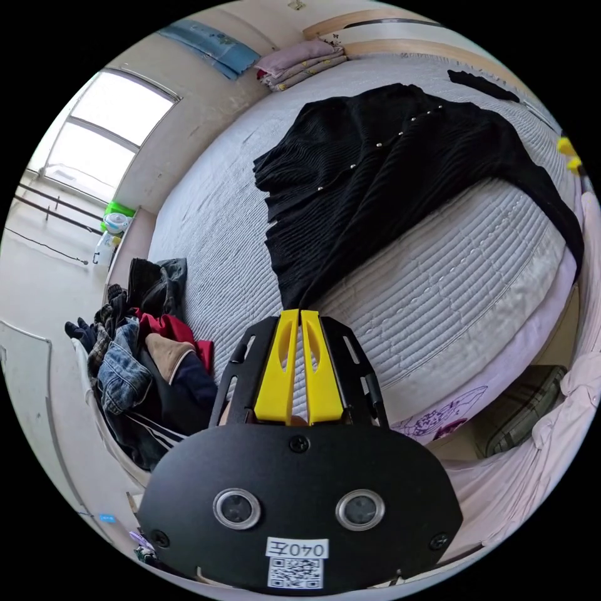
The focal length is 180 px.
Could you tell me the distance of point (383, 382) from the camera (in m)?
0.157

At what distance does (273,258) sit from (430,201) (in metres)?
0.224

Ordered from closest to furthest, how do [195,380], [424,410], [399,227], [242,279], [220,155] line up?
[424,410] < [399,227] < [195,380] < [242,279] < [220,155]

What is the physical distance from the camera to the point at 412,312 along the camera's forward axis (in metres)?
0.155

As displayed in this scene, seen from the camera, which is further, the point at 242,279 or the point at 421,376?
the point at 242,279

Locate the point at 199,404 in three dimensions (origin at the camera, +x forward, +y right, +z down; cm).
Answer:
(21.9, -16.1, 15.1)

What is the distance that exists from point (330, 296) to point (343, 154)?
0.237 metres

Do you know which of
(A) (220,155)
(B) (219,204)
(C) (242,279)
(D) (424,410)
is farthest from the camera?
(A) (220,155)

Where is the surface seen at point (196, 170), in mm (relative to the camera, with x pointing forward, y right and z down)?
(900, -766, -968)

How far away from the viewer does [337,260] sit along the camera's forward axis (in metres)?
0.191

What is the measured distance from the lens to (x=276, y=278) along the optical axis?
0.250 m

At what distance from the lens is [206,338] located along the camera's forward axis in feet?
1.034

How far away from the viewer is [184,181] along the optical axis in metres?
1.016

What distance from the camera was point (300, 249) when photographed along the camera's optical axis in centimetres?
24.1

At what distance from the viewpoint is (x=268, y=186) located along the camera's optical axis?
295 millimetres

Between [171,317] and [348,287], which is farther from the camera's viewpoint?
[171,317]

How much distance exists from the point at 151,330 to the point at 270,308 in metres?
0.307

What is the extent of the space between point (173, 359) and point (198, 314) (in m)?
0.127

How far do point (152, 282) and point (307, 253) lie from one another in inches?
18.56

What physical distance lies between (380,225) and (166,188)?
212.8 cm

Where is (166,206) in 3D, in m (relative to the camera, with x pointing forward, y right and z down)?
(1.104, -1.185, -0.861)

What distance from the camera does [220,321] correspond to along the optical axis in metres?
0.296

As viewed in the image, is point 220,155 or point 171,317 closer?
point 171,317
